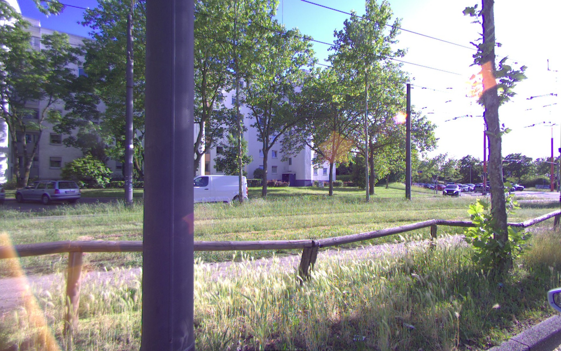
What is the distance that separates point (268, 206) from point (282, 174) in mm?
41527

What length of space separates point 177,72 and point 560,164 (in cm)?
3181

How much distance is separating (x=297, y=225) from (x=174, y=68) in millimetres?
7034

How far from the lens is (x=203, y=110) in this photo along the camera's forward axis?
69.8 feet

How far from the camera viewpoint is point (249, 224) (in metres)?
8.44

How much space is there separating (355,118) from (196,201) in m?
21.9

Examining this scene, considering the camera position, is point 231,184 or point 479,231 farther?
point 231,184

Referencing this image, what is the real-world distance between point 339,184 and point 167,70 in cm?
5518

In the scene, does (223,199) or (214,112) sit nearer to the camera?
(223,199)

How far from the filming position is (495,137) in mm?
4312

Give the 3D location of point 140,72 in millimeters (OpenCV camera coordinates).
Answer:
(-897, -636, 1809)

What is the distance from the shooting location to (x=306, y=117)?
3151 centimetres

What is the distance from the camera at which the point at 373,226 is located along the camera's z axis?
826 cm

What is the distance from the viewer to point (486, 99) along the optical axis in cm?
434

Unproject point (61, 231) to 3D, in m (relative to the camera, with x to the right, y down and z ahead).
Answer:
(-5.15, 1.21, 6.70)

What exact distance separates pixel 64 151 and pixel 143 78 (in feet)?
139

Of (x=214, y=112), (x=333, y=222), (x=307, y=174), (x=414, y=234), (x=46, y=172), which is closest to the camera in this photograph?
(x=414, y=234)

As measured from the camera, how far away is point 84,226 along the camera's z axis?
26.3ft

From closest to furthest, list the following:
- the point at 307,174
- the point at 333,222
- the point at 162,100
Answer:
the point at 162,100 < the point at 333,222 < the point at 307,174

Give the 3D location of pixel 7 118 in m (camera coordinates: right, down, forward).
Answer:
(-29.11, -5.98, 30.39)

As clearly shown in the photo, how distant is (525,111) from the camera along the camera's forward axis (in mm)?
20817

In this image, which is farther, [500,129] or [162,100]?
[500,129]

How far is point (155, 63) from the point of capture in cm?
181
